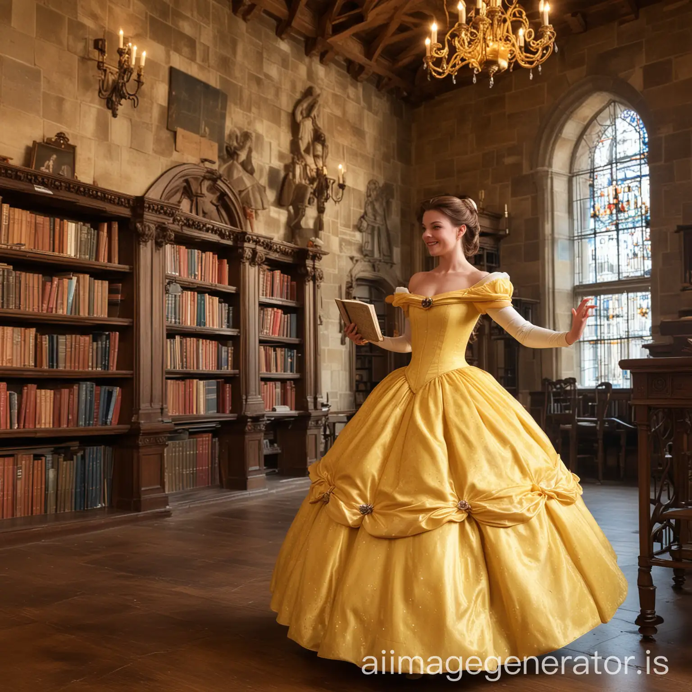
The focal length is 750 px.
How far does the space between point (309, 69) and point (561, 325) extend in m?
4.63

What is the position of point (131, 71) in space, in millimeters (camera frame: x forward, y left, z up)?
(6305, 1810, 2316)

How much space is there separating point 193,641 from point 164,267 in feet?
13.1

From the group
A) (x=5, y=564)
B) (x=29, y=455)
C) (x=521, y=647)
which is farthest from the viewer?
(x=29, y=455)

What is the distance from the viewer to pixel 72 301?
5492 mm

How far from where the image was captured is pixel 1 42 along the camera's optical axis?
18.5ft

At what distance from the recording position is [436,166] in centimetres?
1071

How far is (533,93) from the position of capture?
393 inches

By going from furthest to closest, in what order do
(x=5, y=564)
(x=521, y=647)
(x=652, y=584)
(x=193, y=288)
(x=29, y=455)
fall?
(x=193, y=288), (x=29, y=455), (x=5, y=564), (x=652, y=584), (x=521, y=647)

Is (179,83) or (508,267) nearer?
(179,83)

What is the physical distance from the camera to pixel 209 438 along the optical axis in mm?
6891

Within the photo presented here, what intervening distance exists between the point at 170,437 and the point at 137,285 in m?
1.50

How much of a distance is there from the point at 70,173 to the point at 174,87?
5.43 feet

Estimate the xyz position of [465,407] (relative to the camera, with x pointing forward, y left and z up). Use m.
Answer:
(2.45, -0.39, -0.20)

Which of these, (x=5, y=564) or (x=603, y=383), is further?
(x=603, y=383)

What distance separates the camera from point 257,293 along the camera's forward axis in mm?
7281

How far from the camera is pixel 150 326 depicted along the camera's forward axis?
19.5 ft

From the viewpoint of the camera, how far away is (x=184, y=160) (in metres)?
7.25

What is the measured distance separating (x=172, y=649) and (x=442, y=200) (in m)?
1.85

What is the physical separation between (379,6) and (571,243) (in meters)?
4.03

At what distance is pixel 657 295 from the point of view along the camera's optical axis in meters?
8.84

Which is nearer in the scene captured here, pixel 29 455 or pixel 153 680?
pixel 153 680

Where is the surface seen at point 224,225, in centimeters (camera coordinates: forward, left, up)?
(694, 113, 112)
